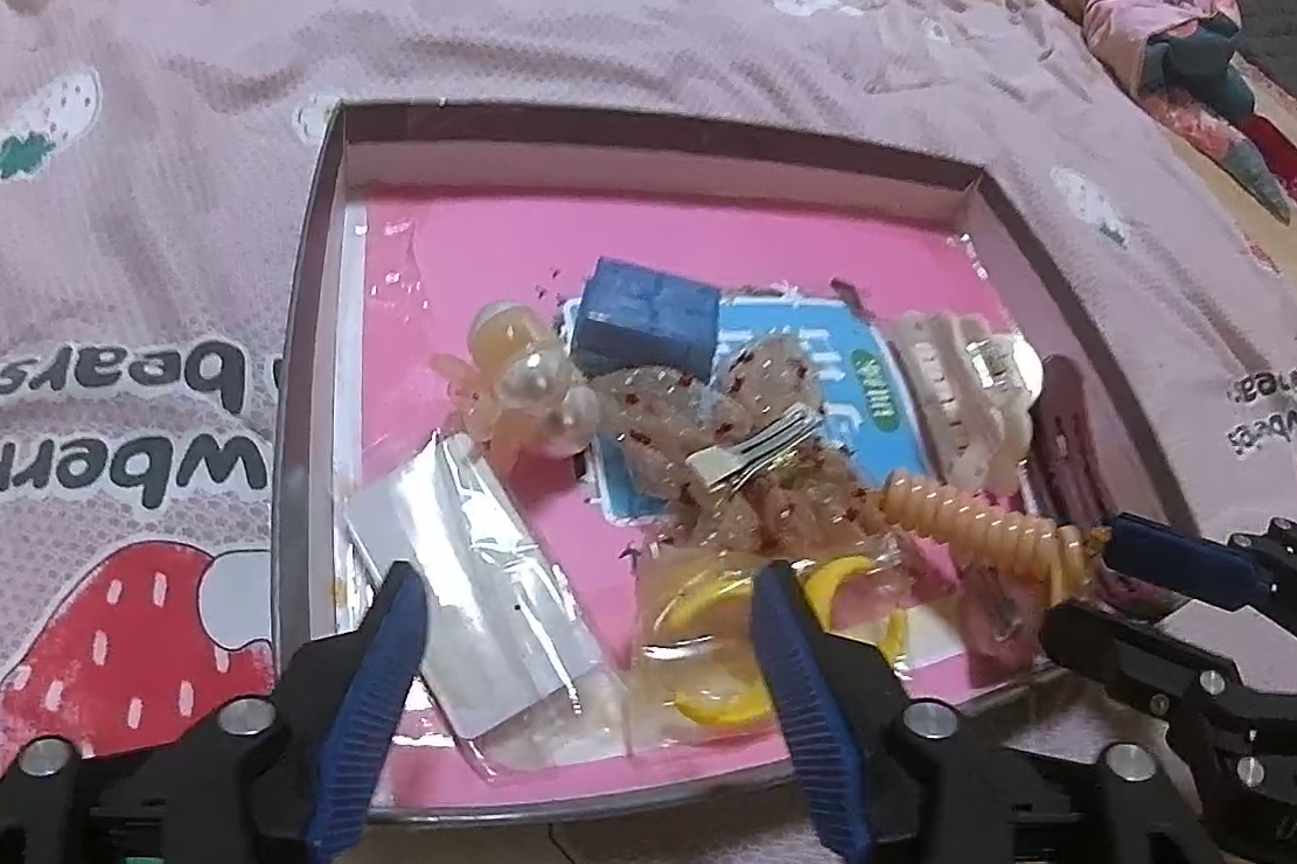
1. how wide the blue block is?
0.042m
